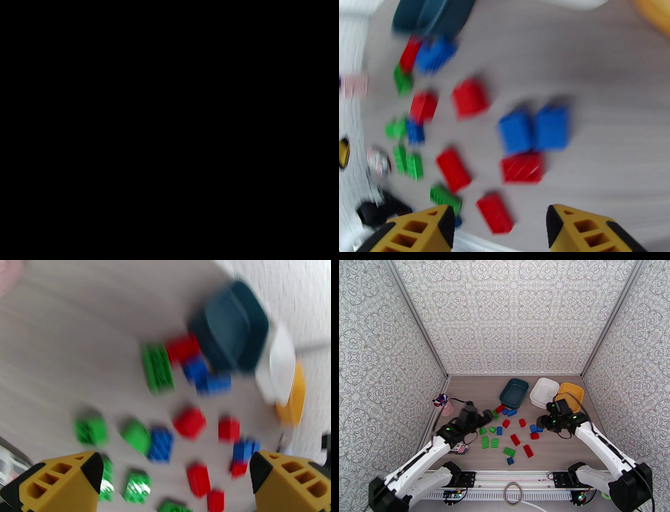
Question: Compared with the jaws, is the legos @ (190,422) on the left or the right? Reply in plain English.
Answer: Measured against the claw, the legos @ (190,422) lies right.

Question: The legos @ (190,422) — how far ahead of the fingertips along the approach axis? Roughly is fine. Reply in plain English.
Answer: Only counting the approach direction, the legos @ (190,422) is forward of the fingertip plane by 15 cm.

